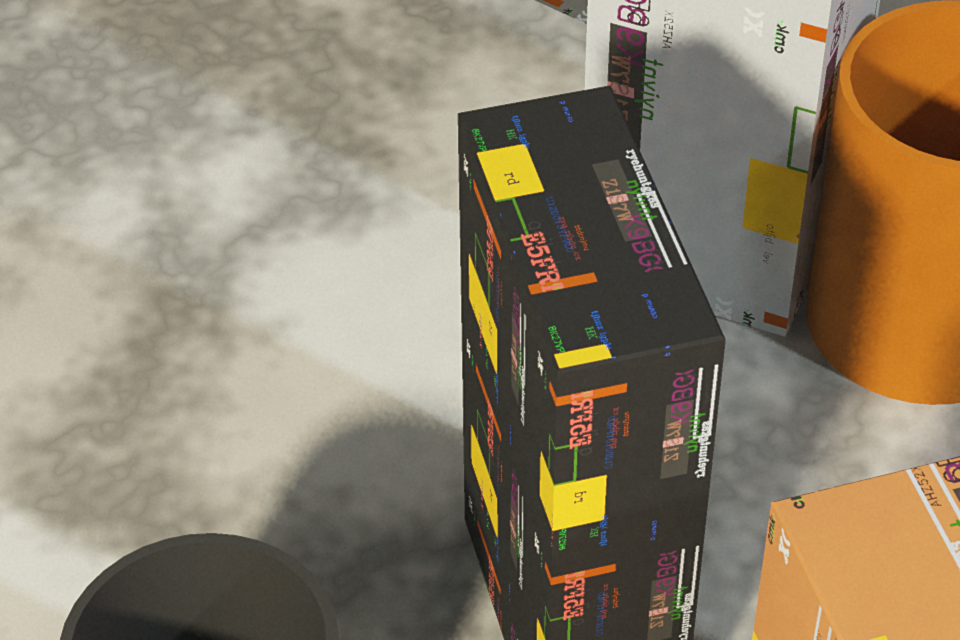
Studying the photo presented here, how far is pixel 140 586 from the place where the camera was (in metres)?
0.589

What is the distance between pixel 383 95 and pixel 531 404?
295mm

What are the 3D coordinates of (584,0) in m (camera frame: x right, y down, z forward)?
(0.089, -0.273, 1.966)

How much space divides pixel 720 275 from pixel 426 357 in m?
0.098

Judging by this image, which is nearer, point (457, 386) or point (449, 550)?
point (449, 550)

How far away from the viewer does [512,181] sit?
0.555 metres

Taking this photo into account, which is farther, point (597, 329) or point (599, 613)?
point (599, 613)

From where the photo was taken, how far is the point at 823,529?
0.510m

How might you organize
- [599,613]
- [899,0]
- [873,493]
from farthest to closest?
[899,0] > [599,613] > [873,493]

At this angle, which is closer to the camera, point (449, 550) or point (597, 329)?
point (597, 329)

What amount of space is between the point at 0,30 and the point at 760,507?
0.345m

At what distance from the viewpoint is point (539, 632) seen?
0.602 metres

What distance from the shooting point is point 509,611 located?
2.113 feet

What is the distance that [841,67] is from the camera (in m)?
0.679

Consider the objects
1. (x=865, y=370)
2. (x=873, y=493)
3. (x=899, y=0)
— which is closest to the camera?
(x=873, y=493)

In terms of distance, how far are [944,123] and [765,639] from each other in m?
0.247

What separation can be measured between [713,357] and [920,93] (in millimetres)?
231

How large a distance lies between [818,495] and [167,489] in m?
0.254

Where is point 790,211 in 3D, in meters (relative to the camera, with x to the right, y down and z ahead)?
(0.095, -0.033, 0.703)

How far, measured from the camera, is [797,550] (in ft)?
1.661

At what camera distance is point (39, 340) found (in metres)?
0.745

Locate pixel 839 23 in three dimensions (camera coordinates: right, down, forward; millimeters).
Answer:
(104, -86, 664)

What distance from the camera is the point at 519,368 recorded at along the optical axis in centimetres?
55.7
